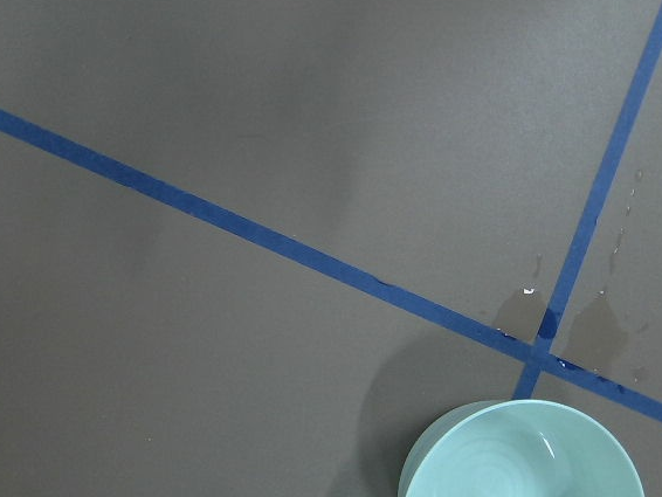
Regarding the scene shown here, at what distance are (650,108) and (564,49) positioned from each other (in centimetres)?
6.0

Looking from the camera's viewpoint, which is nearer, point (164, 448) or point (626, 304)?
point (164, 448)

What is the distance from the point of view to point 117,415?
0.272 metres

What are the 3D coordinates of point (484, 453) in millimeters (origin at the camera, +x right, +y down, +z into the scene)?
(82, 109, 288)

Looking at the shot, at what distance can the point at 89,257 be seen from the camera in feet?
0.896

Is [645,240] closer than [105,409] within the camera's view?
No

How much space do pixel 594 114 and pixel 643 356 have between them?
0.138 meters

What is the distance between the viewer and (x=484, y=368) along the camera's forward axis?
0.967 feet

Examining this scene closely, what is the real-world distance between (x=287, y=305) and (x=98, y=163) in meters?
0.120

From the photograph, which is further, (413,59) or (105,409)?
(413,59)

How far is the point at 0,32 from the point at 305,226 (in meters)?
0.182

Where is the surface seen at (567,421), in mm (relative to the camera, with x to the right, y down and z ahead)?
(114, 83, 262)

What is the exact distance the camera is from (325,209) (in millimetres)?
287

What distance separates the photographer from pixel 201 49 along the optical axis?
28.2 cm

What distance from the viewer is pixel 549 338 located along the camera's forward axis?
29.9 cm

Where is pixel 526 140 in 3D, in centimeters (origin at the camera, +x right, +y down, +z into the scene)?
(10.7, -5.9, 30.1)

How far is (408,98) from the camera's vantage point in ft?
0.963

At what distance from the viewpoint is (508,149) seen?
29.9 cm

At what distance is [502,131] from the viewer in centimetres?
29.9

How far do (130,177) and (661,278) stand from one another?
0.295m

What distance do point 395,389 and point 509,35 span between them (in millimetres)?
203
